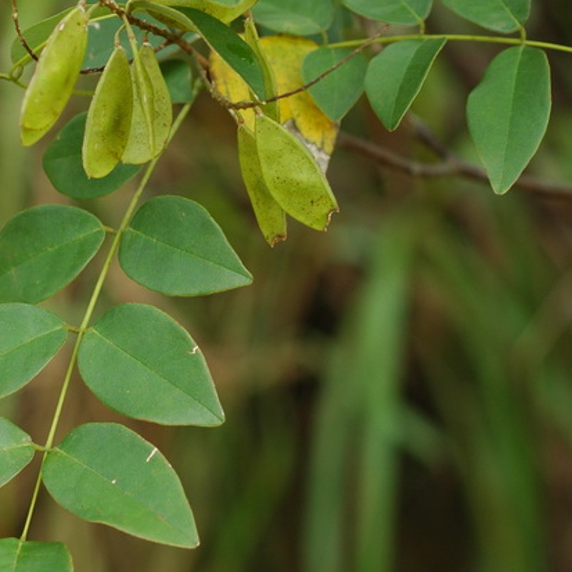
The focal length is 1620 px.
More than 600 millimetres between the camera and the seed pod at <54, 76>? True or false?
False

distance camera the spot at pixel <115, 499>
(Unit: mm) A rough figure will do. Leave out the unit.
330

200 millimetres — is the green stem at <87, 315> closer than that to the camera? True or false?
False

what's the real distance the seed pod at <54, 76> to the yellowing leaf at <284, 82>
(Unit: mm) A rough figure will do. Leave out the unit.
76

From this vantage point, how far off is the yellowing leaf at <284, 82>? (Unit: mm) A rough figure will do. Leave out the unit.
381

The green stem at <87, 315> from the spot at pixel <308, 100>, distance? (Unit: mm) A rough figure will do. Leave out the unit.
72

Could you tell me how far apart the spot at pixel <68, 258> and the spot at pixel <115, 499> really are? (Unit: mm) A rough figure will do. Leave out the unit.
67

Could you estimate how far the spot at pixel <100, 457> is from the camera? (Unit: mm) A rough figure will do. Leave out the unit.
340

